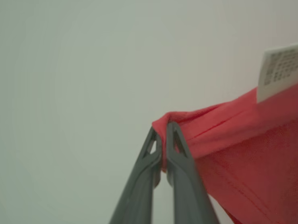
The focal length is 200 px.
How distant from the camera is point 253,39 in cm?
30.2

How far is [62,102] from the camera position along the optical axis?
0.31 metres

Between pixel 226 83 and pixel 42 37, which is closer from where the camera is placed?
pixel 226 83

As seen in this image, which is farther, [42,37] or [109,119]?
[42,37]

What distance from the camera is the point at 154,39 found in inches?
11.93

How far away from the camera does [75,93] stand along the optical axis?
31.1 cm

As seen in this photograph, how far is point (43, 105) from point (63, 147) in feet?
0.24

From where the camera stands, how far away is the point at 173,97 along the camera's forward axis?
30.3 cm

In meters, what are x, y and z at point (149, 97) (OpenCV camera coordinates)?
(0.001, -0.023, 0.305)

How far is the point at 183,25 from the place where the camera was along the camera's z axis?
0.30 meters

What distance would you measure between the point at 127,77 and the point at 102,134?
0.10 meters

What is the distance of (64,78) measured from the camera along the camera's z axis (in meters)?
0.32

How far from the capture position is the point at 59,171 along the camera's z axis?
314 millimetres

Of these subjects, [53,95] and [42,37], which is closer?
[53,95]

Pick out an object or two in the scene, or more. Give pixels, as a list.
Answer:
- white label (290, 68)

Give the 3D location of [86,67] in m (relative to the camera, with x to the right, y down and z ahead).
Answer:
(-0.095, -0.067, 0.310)

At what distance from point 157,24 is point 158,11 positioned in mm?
27

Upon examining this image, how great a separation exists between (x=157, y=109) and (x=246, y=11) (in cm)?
20.9
